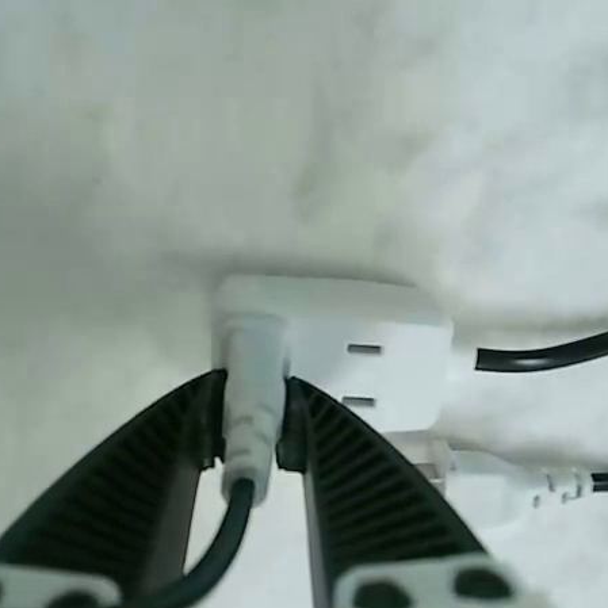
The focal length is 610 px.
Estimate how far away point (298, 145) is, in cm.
13.4
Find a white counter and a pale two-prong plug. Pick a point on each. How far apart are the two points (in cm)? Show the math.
White counter: pixel (35, 152), depth ≈ 13.4 cm
Pale two-prong plug: pixel (251, 396), depth ≈ 12.3 cm
Difference in the image plane ≈ 7.0 cm
Depth difference = 13.4 - 12.3 = 1.1 cm
Total distance = √(difference in the image plane² + depth difference²) = √(7.0² + 1.1²) = 7.1 cm
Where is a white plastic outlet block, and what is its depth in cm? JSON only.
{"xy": [375, 344], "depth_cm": 14.3}
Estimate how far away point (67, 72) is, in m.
0.127
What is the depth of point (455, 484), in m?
0.162
